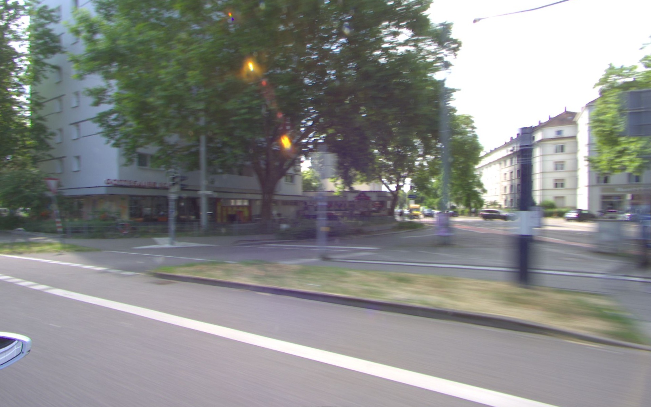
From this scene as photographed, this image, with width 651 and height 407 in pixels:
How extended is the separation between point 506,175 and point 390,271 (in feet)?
265

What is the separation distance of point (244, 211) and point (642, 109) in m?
35.0

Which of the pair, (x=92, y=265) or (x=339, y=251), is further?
(x=339, y=251)

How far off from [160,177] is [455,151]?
33.5m

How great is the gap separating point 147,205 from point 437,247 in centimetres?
3042

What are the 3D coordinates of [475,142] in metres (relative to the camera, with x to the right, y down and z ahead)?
(16.61, -7.12, 37.00)

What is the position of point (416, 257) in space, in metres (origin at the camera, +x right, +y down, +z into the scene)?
(2.81, 1.43, 10.30)

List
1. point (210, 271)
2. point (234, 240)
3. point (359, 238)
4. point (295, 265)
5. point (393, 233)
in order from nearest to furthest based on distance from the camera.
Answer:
point (210, 271) → point (295, 265) → point (234, 240) → point (359, 238) → point (393, 233)

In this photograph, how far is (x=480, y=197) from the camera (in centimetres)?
7768

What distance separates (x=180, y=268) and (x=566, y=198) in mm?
67892

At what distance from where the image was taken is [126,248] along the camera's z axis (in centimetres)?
1477

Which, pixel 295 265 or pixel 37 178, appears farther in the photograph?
pixel 37 178

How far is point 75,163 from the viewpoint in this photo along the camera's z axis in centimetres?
3044

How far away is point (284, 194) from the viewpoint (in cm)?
4554

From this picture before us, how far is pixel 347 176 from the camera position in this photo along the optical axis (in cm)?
2949

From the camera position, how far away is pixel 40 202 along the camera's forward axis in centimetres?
2059

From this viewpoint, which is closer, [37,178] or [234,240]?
[234,240]

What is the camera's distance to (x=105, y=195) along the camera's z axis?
27748 mm

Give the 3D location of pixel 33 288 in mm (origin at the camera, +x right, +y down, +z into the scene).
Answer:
(-6092, 1567, 6932)

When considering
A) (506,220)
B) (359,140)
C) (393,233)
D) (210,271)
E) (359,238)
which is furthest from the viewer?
(506,220)

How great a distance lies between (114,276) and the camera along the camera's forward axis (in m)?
8.18

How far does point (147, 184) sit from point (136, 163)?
2547 mm

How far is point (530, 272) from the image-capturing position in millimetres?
5886
